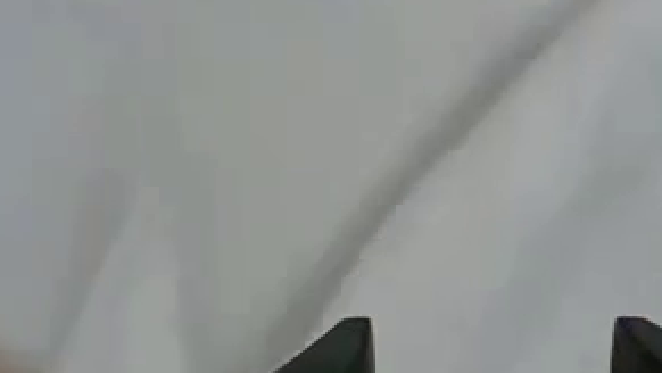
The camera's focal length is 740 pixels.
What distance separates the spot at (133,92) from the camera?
231 mm
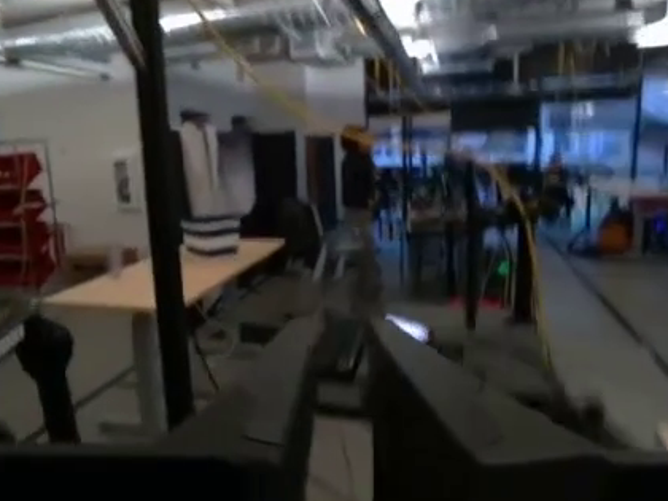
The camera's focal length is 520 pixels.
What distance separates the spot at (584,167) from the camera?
5416 mm
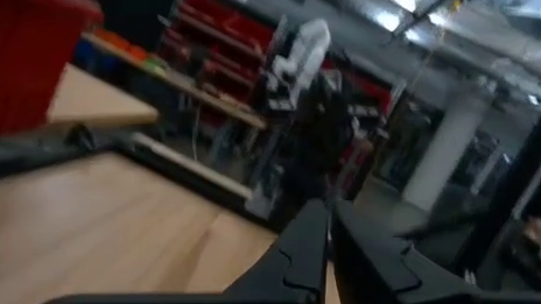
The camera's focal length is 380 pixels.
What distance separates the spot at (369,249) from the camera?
72 mm
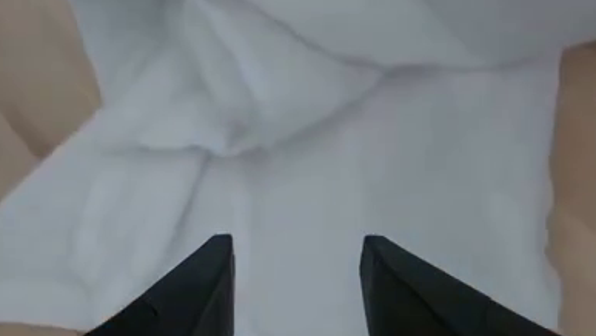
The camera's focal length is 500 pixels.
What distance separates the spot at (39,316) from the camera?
287 mm
